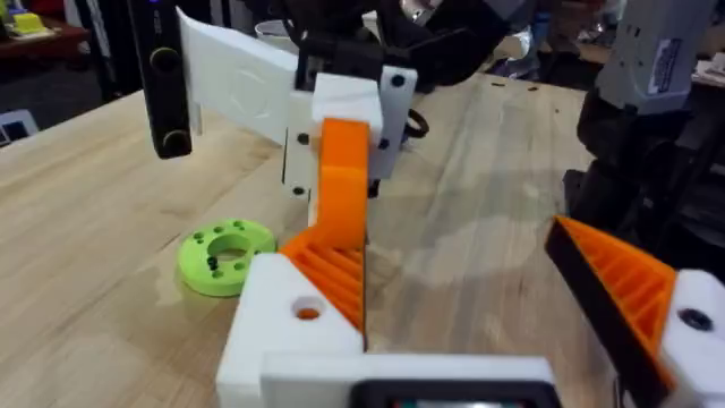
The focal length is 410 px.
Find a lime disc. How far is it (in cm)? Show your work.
Pixel: (227, 255)
Edge pixels: (191, 289), (249, 221)
Size in the image = √((249 − 191)² + (289 − 221)²) = 89 px
Real size ≈ 8.6 cm
Distance = focal length × real size ÷ size in the image = 410 × 8.6 ÷ 89 = 39.6 cm
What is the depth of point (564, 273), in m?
0.19
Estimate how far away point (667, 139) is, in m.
0.40
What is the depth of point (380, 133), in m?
0.18
